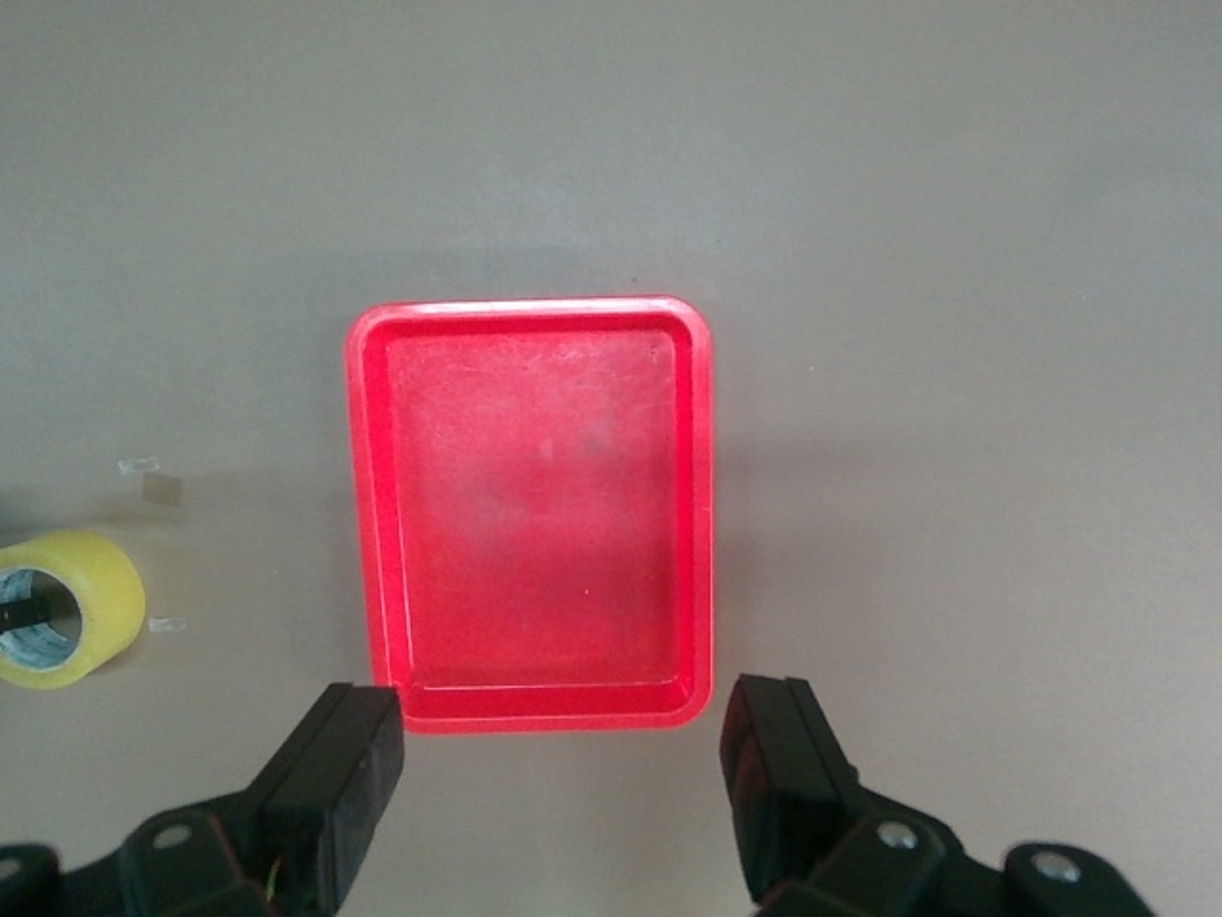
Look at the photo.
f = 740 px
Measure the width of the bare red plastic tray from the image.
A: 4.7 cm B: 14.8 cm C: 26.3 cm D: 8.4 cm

C: 26.3 cm

